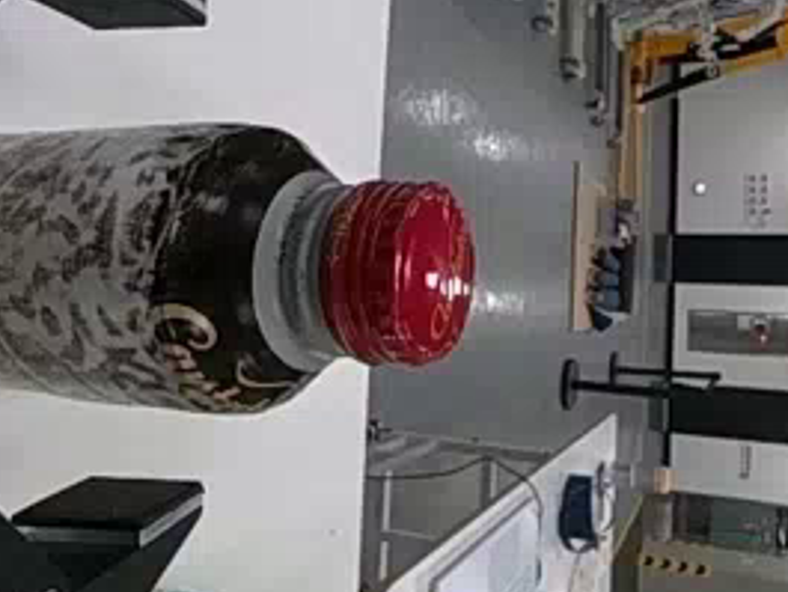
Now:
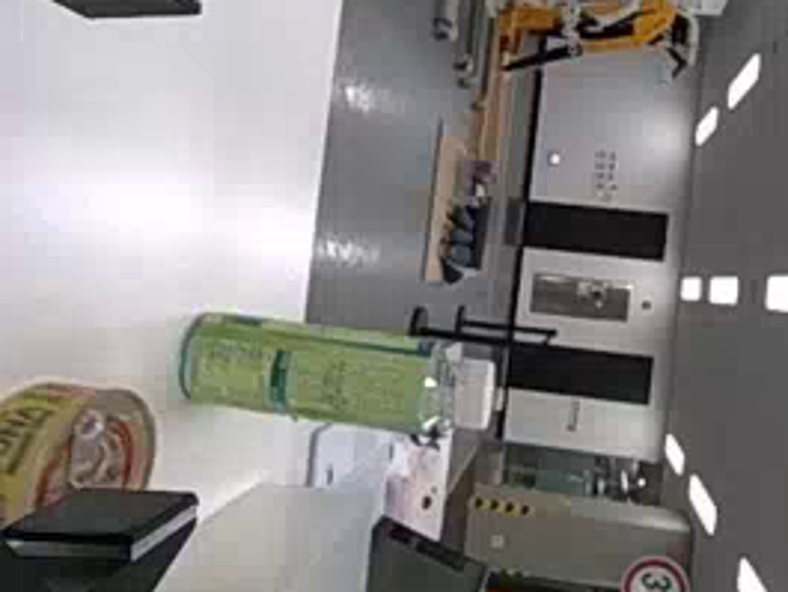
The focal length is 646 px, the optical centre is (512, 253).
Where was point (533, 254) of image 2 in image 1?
[685, 290]
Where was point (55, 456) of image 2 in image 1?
out of view
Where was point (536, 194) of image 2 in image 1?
[683, 227]
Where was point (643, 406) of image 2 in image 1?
out of view
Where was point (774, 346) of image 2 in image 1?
out of view
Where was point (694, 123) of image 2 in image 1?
out of view
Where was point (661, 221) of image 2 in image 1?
out of view
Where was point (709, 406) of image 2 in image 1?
out of view
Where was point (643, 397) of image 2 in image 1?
out of view
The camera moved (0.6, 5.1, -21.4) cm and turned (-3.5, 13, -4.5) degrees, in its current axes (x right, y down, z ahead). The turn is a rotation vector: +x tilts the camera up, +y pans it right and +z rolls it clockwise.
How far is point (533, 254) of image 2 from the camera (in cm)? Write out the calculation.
Same point in image 1: (685, 290)
Lens distortion: small
Corrected for the turn = (685, 290) rotated by (3.5, -13, 4.5) degrees = (533, 257)
Parallax in y = 257 - 254 = 3 px, too small to triangulate
Depth ≈ 1086.6 cm
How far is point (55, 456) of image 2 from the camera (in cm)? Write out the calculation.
Same point in image 1: out of view, so can't triangulate
Depth ≈ 24.6 cm
